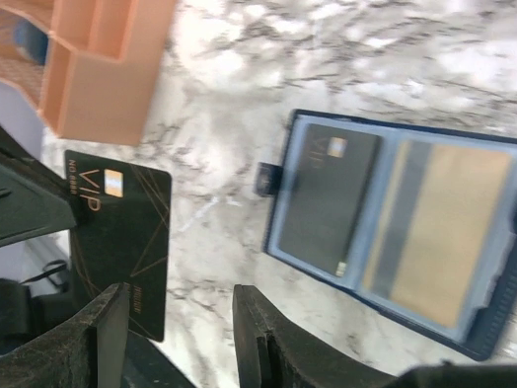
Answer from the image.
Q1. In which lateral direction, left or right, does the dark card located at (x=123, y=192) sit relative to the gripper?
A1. Left, judging by the image.

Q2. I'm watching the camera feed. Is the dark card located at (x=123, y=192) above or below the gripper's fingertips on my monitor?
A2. The dark card located at (x=123, y=192) appears above the gripper's fingertips in the photo.

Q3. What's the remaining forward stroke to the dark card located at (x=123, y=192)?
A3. Close to 50mm.

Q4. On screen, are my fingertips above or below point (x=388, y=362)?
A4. In the photo, the fingertips are above point (x=388, y=362).

